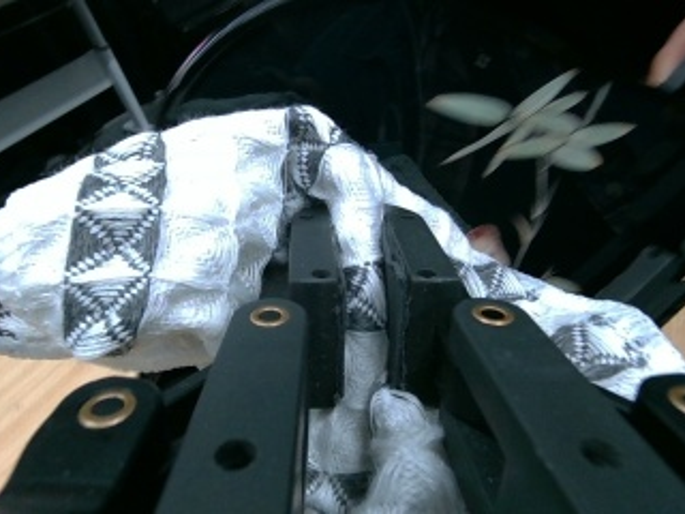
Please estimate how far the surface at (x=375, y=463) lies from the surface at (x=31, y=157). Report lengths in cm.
231 cm
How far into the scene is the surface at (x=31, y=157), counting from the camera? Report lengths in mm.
1908 mm
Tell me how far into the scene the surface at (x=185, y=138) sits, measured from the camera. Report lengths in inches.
4 in
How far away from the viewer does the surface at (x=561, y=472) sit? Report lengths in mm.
48 mm
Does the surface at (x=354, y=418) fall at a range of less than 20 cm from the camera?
yep
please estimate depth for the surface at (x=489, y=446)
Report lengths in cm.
7 cm
